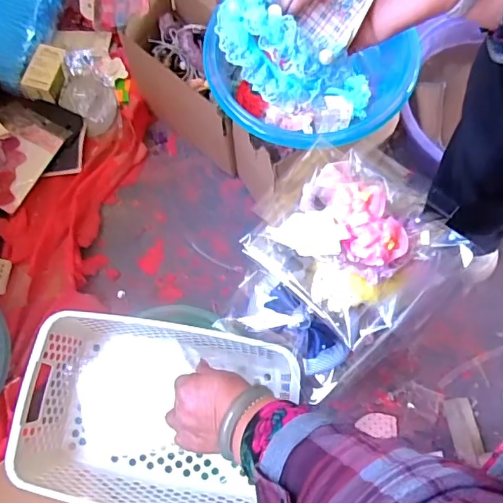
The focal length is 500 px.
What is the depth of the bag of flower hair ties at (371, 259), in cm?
46.6
